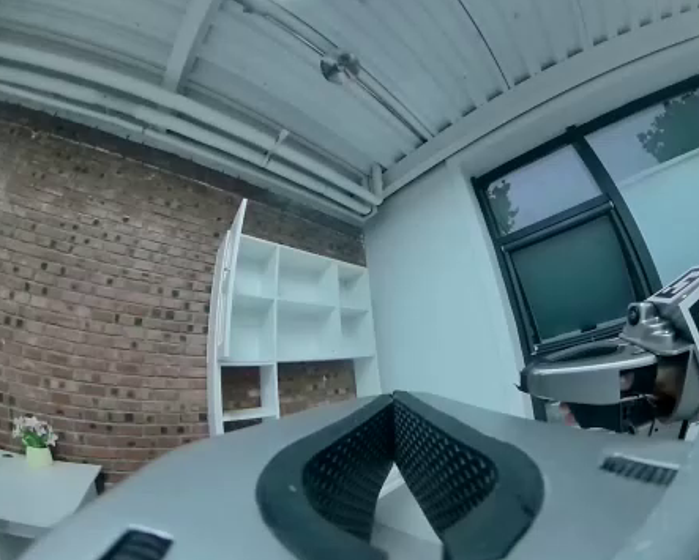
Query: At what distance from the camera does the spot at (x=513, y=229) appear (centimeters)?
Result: 150.3 cm.
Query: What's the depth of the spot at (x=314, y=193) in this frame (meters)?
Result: 1.879 m.
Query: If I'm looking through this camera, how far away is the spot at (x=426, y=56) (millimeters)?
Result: 1101 mm.
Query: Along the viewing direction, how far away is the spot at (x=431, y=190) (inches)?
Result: 70.4 in.
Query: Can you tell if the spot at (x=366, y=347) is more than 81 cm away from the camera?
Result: Yes.
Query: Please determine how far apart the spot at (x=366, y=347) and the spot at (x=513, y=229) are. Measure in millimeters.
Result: 1406 mm.
